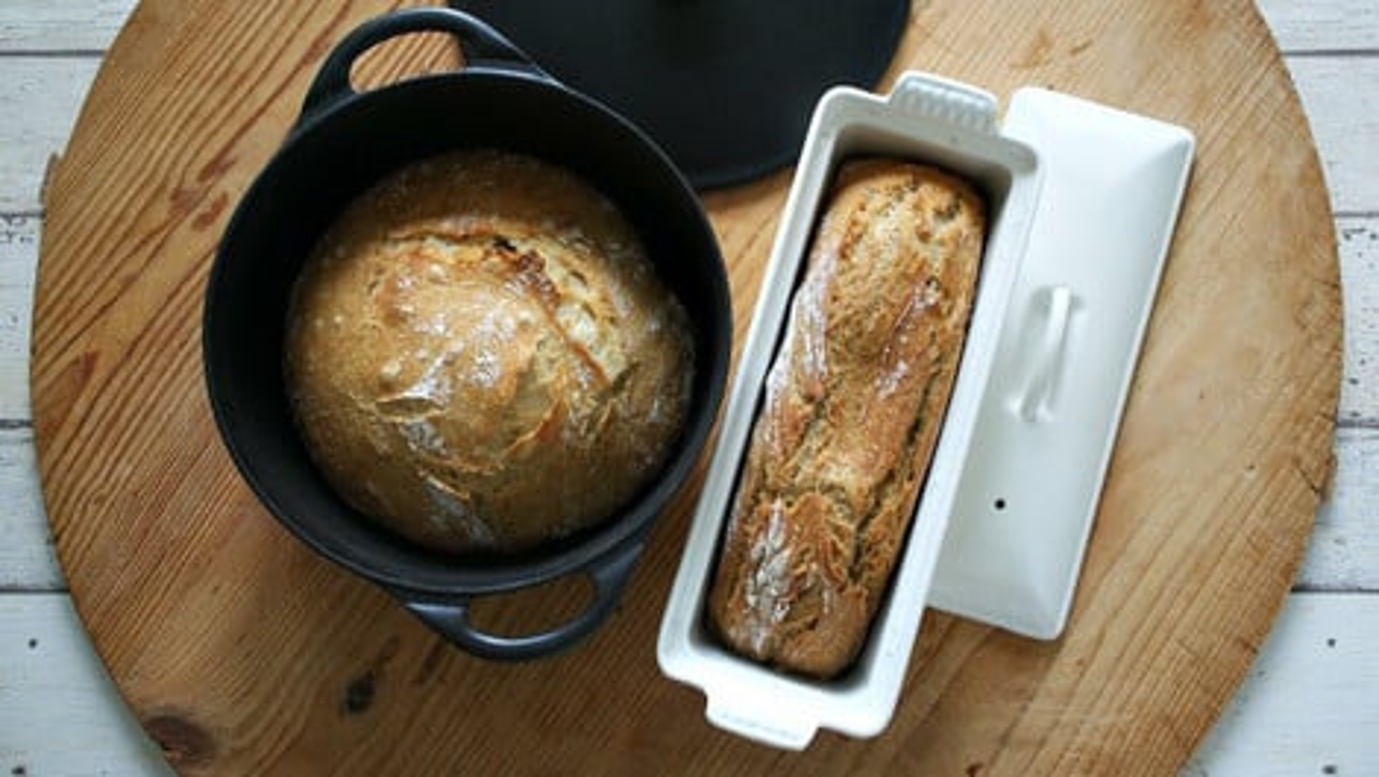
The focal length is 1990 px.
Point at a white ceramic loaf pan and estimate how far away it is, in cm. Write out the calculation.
Location: (893, 631)
Edge pixels: (764, 737), (946, 80)
Size in the image = √((946 − 764)² + (737 − 80)²) = 682 px
Actual size ≈ 33.5 cm
Depth = focal length × actual size ÷ size in the image = 1990 × 33.5 ÷ 682 = 97.7 cm
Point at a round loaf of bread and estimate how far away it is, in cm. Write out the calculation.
Location: (485, 356)
Edge pixels: (324, 236), (652, 476)
Size in the image = √((652 − 324)² + (476 − 236)²) = 406 px
Actual size ≈ 19.7 cm
Depth = focal length × actual size ÷ size in the image = 1990 × 19.7 ÷ 406 = 96.6 cm
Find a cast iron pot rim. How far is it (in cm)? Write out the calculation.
Location: (432, 561)
Edge pixels: (385, 86), (532, 584)
Size in the image = √((532 − 385)² + (584 − 86)²) = 519 px
Actual size ≈ 24.6 cm
Depth = focal length × actual size ÷ size in the image = 1990 × 24.6 ÷ 519 = 94.3 cm
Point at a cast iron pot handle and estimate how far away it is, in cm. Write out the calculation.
Location: (544, 640)
Edge pixels: (441, 634), (626, 584)
Size in the image = √((626 − 441)² + (634 − 584)²) = 192 px
Actual size ≈ 8.9 cm
Depth = focal length × actual size ÷ size in the image = 1990 × 8.9 ÷ 192 = 92.2 cm
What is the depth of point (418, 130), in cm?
99.8
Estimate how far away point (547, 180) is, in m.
1.002
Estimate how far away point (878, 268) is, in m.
0.975
